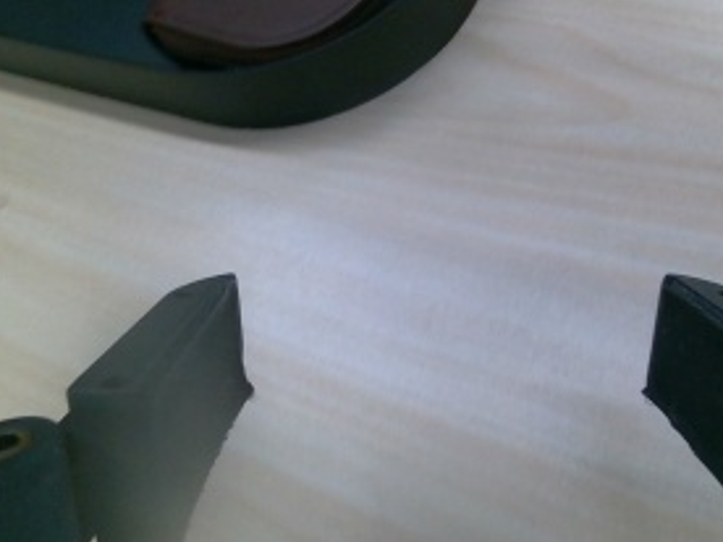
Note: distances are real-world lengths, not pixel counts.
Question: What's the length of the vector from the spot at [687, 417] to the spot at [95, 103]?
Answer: 22.5 centimetres

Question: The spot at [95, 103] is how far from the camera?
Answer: 22.6 centimetres

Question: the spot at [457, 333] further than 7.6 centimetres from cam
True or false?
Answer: True

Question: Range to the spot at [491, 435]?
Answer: 14.3 centimetres

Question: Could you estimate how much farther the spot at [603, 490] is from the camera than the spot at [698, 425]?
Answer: 4.9 centimetres

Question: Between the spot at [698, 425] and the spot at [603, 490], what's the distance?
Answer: 5.7 centimetres

